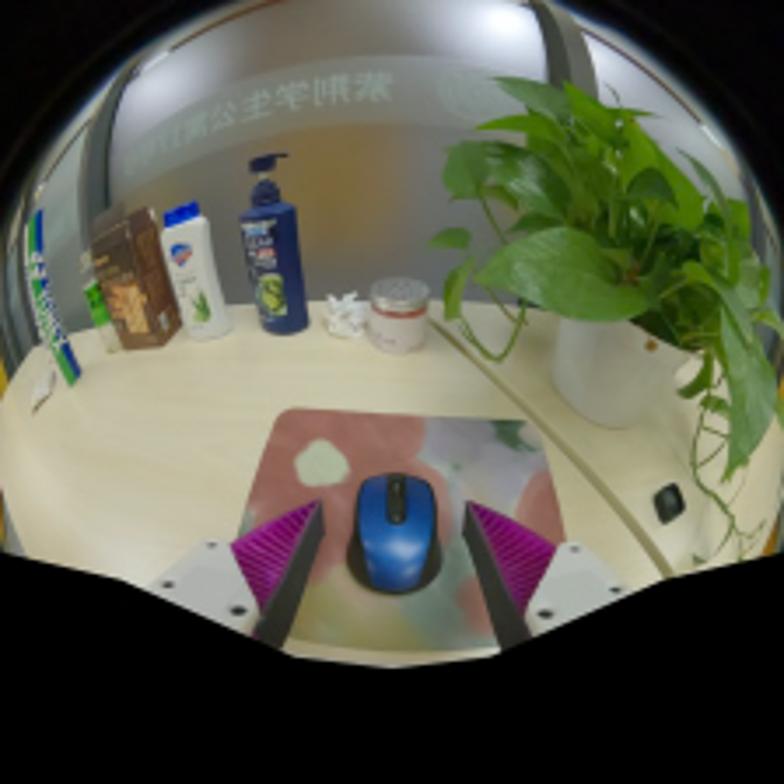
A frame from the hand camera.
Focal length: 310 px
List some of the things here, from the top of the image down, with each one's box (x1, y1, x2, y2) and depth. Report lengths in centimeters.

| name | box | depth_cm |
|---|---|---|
| dark blue pump bottle | [242, 154, 308, 336] | 31.1 |
| white bottle with blue cap | [161, 203, 231, 340] | 34.7 |
| glass jar | [368, 276, 430, 354] | 32.6 |
| crumpled white tissue | [326, 290, 368, 340] | 38.3 |
| floral mouse pad | [238, 410, 567, 651] | 25.5 |
| blue computer mouse | [346, 472, 441, 595] | 17.0 |

